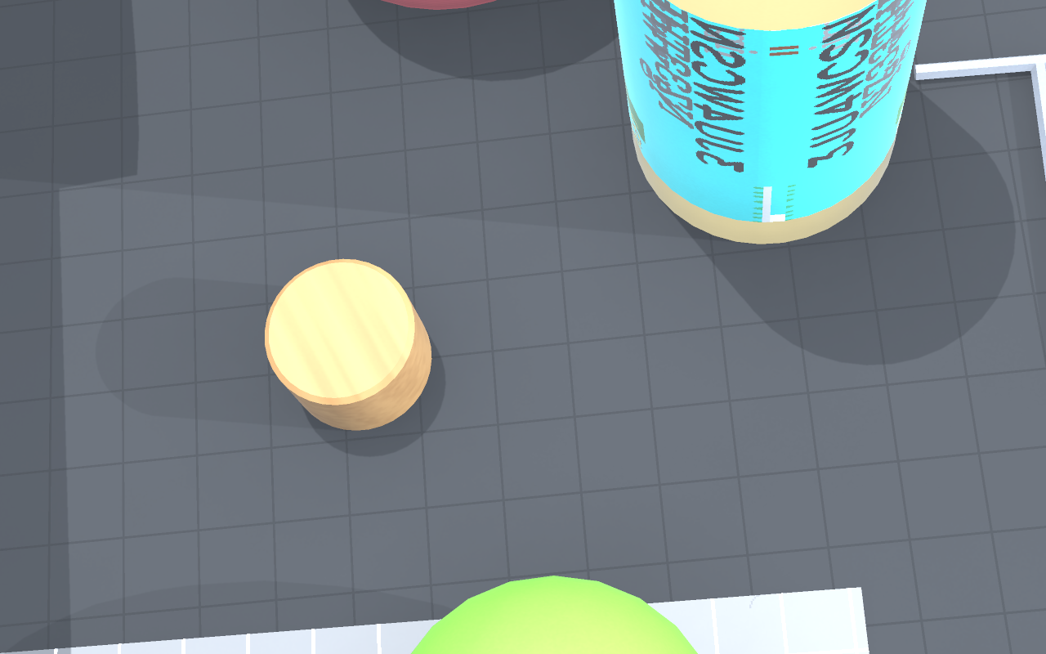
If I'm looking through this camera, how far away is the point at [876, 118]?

The depth is 0.376 metres.

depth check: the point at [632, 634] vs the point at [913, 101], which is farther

the point at [913, 101]

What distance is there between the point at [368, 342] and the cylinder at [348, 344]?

Around 0.005 metres.

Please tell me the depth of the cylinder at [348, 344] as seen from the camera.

Its depth is about 0.401 metres.

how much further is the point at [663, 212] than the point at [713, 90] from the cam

It's 0.082 metres deeper.

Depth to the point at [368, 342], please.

I'd say 0.400 metres.

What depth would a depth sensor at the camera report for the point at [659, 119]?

0.381 metres or so.

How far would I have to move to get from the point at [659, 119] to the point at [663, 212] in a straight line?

0.052 metres or so.

